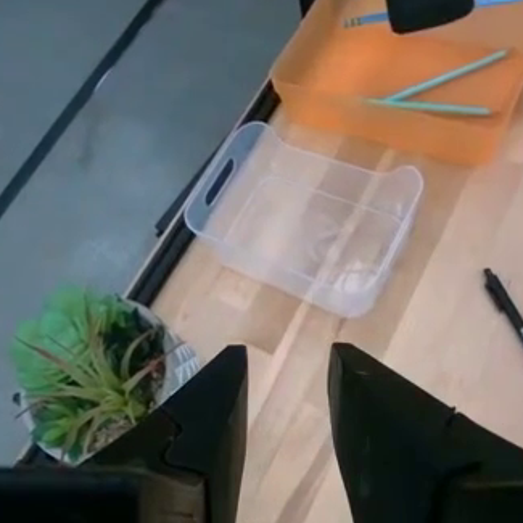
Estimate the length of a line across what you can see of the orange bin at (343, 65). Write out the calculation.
True size ≈ 25.8 cm
Edges: (298, 31), (521, 87)
Apparent size = √((521 - 298)² + (87 - 31)²) = 230 px
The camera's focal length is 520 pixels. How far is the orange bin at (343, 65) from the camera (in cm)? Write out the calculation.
Distance = focal length · true size / apparent size = 520 · 25.8 / 230 = 58.3 cm
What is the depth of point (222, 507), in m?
0.069
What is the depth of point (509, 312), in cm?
46.8
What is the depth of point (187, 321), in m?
0.545
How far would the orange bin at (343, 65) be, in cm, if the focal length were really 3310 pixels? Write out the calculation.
Distance = focal length · true size / apparent size = 3310 · 25.8 / 230 = 371.3 cm
